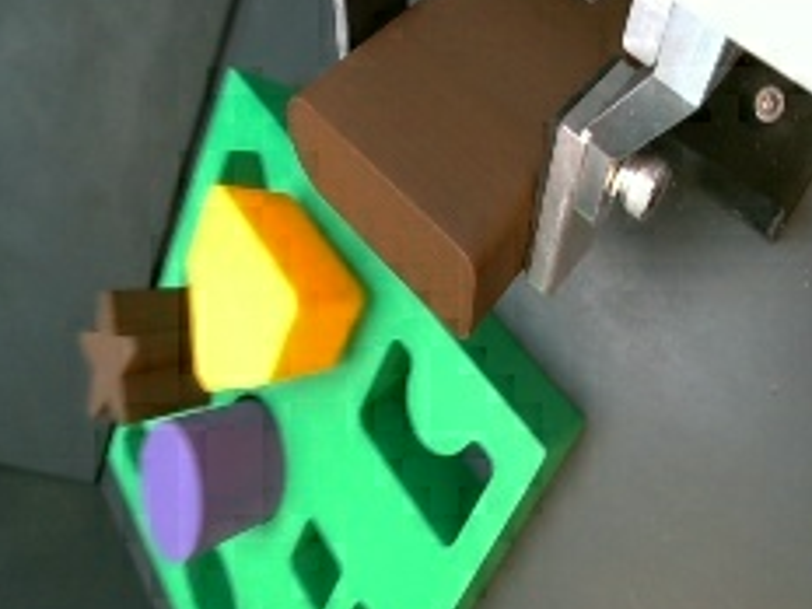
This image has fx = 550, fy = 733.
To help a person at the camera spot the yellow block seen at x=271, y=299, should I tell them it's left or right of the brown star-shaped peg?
right
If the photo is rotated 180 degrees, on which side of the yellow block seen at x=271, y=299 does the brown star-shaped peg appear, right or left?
right
